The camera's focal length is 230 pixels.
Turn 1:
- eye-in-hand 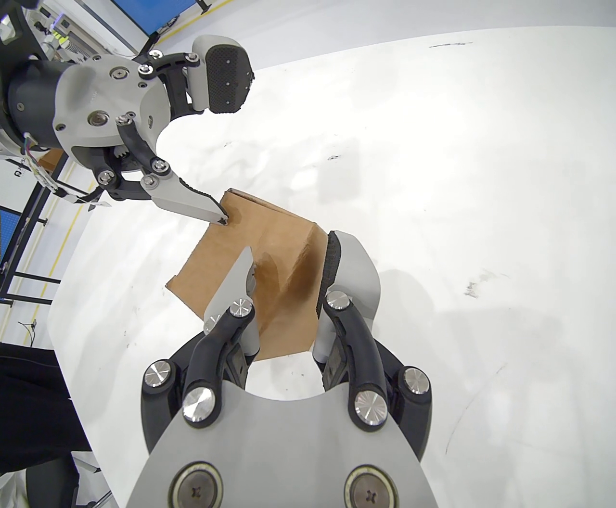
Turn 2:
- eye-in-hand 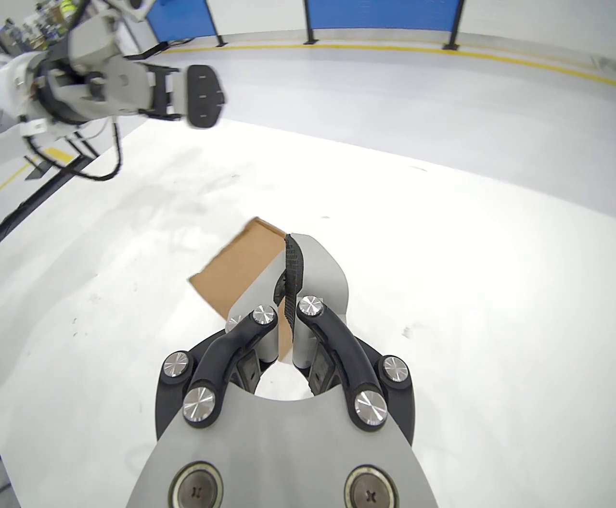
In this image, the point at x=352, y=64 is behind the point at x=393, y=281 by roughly 166.2 centimeters.
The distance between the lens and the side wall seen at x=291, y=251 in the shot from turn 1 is 11.6 centimeters.
